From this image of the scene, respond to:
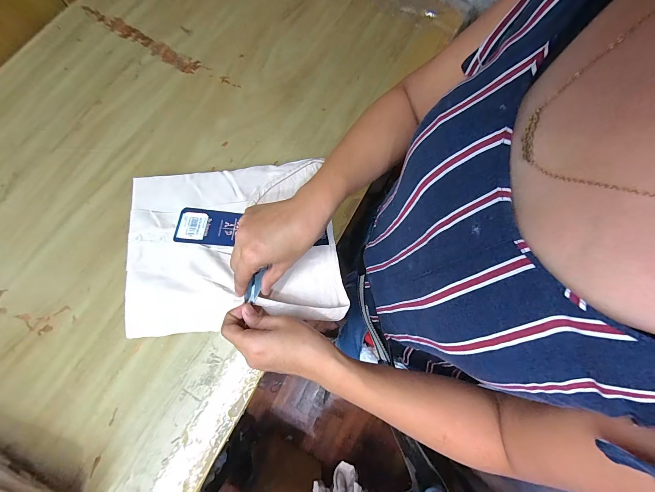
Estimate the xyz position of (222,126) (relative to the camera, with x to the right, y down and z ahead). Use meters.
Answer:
(-0.162, -0.184, 0.445)

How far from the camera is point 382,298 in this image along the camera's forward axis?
335 millimetres

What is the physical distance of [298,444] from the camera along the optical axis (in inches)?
41.81

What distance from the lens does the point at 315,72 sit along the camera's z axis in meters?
0.478

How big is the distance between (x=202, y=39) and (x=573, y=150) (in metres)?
0.562

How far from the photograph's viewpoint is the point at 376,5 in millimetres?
523

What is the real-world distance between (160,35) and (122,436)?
599 mm

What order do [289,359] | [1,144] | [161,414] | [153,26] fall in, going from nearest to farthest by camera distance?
1. [289,359]
2. [161,414]
3. [1,144]
4. [153,26]

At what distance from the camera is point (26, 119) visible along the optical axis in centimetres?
43.9

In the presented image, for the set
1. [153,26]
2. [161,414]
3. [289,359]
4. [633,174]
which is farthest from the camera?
[153,26]

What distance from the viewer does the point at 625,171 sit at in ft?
0.434

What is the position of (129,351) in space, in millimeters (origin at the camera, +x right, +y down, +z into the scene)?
(-242, 129, 354)

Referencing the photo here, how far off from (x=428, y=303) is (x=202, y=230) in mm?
275

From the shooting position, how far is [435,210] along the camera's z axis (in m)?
0.220

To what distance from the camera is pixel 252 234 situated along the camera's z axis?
0.866ft

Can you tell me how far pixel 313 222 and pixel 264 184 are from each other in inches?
5.69

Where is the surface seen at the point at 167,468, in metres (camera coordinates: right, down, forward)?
(-0.178, 0.247, 0.322)

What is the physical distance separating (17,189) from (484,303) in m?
0.591

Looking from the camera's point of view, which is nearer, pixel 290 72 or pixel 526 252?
pixel 526 252

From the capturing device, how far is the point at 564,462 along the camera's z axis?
19.7 centimetres

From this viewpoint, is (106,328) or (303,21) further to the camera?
(303,21)

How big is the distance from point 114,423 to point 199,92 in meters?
0.472

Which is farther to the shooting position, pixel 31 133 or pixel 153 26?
pixel 153 26
